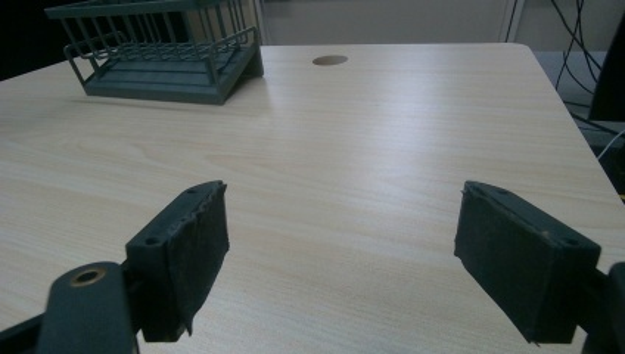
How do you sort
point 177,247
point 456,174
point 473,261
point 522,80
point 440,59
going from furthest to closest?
1. point 440,59
2. point 522,80
3. point 456,174
4. point 473,261
5. point 177,247

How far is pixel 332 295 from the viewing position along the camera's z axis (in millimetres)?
176

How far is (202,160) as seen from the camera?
308 millimetres

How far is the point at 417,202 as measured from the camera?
0.234 metres

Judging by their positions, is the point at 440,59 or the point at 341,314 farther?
the point at 440,59

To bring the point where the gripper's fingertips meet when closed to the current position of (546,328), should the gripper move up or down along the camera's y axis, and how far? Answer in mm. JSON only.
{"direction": "down", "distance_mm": 25}

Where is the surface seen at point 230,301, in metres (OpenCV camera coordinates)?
(-0.045, 0.069, 0.177)

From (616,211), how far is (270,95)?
0.368m

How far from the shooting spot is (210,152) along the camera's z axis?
319 mm

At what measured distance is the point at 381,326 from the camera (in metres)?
0.160

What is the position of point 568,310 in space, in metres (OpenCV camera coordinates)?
(0.055, 0.028, 0.068)

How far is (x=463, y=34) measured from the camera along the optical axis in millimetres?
1527

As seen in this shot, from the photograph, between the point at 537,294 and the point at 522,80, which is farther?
the point at 522,80

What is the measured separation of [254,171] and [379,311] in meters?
0.164

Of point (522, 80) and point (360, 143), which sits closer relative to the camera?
point (360, 143)

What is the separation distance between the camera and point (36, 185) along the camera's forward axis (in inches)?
11.59

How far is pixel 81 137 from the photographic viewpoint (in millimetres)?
371

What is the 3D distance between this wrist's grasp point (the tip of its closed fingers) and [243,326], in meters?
0.097

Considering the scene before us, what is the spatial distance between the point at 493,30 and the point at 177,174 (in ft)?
5.462

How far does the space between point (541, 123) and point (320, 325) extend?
0.999 ft

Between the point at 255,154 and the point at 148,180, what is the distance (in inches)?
3.90

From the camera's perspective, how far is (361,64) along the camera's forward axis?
1.698 ft

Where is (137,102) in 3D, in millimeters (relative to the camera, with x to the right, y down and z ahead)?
(-247, -108, 454)

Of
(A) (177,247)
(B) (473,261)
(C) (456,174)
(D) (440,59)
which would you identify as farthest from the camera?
(D) (440,59)

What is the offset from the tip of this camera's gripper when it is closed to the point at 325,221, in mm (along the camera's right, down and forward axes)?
(1, 23, 112)

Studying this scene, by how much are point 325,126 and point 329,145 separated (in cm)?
4.2

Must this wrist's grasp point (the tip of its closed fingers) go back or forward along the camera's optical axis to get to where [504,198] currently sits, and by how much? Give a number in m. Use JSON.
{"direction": "back", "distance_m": 0.028}
